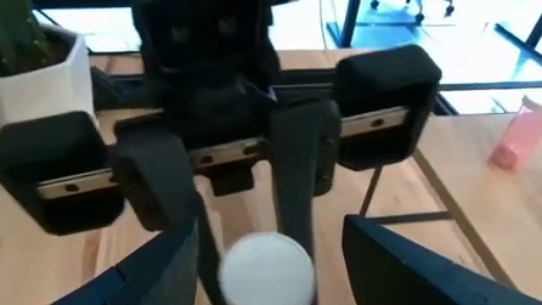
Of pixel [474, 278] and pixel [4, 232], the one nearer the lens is pixel [474, 278].
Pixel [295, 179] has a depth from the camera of 16 cm.
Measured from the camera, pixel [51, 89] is 42 cm away.
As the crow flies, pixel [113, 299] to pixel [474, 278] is 6 cm.
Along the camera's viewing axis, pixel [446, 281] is 7 cm out.
